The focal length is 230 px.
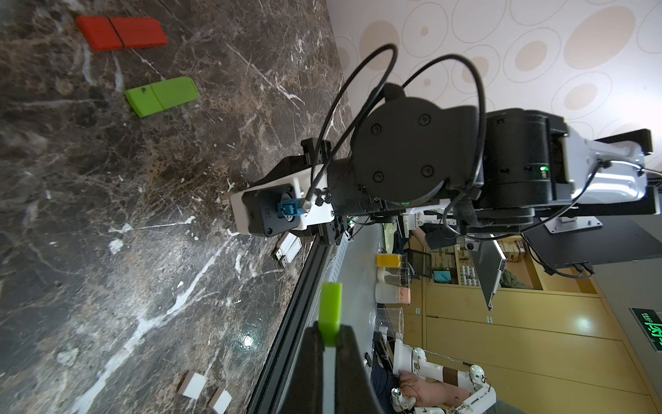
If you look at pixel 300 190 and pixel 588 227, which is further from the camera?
pixel 588 227

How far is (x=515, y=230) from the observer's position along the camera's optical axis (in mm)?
180

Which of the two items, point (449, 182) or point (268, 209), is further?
point (268, 209)

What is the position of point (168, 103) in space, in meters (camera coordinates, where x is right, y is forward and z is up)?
(-0.130, 0.190, 0.080)

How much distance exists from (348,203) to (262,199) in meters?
0.089

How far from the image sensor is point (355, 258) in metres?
0.631

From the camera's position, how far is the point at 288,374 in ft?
1.096

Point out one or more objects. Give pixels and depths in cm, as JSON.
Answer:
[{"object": "green cap", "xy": [330, 308], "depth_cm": 8.9}, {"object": "green drive", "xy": [161, 96], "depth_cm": 18.5}, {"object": "red drive", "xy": [121, 33], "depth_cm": 16.3}]

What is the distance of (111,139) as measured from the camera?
16.1cm

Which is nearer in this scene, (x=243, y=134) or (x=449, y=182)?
(x=449, y=182)

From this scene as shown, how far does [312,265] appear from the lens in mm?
414

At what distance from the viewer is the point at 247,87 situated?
28.6 centimetres

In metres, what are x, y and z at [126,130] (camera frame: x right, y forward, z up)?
(-0.147, 0.169, 0.053)

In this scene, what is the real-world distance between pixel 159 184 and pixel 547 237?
97.2 cm

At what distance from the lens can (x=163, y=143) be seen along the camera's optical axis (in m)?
0.193

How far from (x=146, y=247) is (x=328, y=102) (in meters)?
0.443

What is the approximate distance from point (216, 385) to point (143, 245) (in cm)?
15.0

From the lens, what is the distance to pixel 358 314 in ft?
2.109
